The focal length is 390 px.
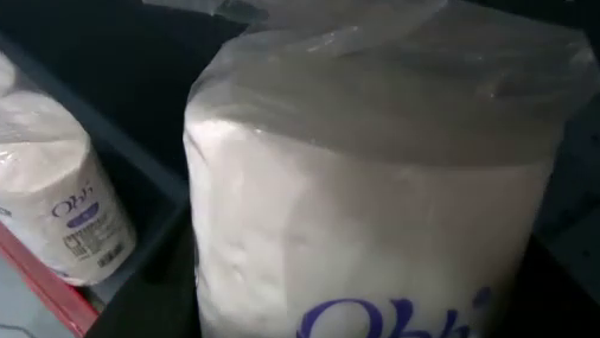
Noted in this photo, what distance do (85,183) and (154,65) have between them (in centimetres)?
29.3

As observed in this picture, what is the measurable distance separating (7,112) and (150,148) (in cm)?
20.3

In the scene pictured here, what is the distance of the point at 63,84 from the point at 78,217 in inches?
11.32

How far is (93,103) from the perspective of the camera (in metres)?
0.48

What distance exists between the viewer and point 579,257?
0.34 meters

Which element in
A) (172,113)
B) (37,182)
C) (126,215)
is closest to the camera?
(37,182)

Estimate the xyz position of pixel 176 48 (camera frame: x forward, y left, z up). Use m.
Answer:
(0.499, 0.157, 0.153)

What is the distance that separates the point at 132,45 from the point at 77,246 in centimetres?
32.5

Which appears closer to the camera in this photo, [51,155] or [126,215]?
[51,155]

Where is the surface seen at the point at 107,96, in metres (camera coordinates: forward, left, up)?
(0.485, 0.238, 0.089)

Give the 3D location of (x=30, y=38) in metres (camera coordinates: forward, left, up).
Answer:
(0.528, 0.362, 0.175)

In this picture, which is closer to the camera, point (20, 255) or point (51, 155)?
point (51, 155)

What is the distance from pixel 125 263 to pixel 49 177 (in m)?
0.15

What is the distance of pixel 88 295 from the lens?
0.35 metres

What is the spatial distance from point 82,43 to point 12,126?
340mm

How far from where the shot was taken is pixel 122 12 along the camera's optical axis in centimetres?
51.8

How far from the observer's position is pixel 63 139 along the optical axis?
25.3cm

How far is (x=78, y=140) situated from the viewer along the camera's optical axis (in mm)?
258

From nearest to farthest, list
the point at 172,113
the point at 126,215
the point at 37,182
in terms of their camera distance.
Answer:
1. the point at 37,182
2. the point at 126,215
3. the point at 172,113

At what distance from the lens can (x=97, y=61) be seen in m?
0.51

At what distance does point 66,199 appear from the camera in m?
0.25

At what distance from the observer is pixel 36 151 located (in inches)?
9.31

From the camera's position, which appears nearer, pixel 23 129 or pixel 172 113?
pixel 23 129
